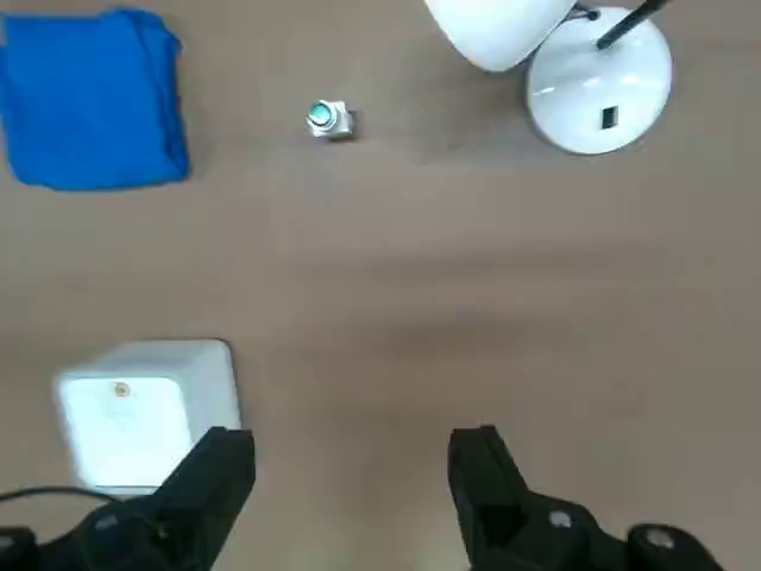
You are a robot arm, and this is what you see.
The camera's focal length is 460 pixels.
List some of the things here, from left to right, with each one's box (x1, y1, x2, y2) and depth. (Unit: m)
blue cloth: [0, 10, 189, 190]; 0.492 m
white plastic box: [55, 340, 240, 495]; 0.486 m
white desk lamp: [427, 0, 672, 155]; 0.468 m

